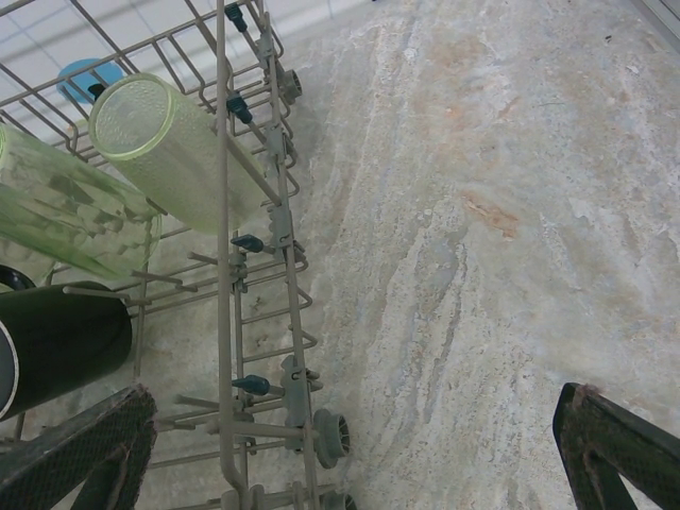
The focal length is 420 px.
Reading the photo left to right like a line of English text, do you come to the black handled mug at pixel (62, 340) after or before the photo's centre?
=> Before
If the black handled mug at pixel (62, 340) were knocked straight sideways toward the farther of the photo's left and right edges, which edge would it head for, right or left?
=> Right
